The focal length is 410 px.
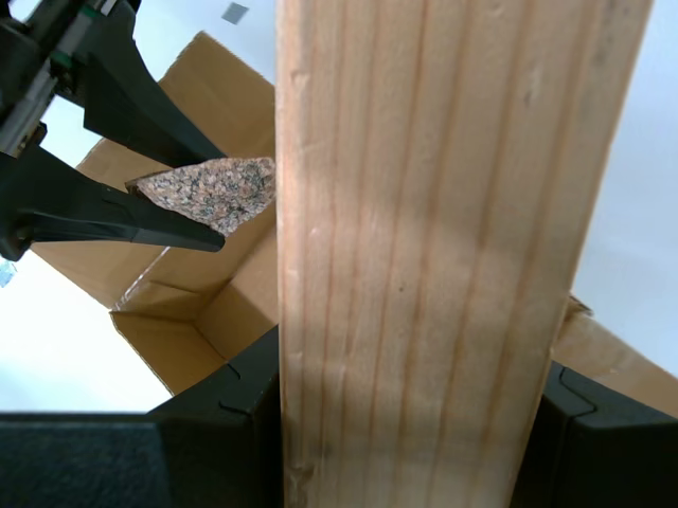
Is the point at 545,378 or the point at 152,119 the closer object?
the point at 545,378

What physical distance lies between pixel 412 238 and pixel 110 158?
0.718 ft

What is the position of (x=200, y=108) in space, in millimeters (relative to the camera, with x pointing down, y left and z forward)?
(-88, 87, 242)

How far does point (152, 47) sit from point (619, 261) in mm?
533

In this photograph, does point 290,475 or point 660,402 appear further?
point 660,402

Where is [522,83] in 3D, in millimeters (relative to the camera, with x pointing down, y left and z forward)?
(-21, -22, 50)

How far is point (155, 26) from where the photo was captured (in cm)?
48.4

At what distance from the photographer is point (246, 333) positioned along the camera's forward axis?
36.4 cm

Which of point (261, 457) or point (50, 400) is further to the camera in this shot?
point (50, 400)

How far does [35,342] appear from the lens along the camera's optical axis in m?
0.434

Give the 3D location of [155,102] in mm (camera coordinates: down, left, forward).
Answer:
(-65, 81, 171)

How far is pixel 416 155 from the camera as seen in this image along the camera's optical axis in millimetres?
55

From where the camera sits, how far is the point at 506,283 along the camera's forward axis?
58 millimetres

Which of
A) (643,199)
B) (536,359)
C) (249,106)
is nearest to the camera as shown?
(536,359)

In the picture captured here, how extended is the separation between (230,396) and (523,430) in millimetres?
47

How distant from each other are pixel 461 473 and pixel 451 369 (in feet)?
0.070

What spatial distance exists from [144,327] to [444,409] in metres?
0.291

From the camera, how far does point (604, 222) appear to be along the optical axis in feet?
1.072

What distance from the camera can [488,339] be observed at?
0.062 m

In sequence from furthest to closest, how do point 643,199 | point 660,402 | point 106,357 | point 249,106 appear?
point 106,357, point 643,199, point 249,106, point 660,402

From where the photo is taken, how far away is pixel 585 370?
0.185m

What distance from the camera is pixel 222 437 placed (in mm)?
49

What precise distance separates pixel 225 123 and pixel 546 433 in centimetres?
25.0
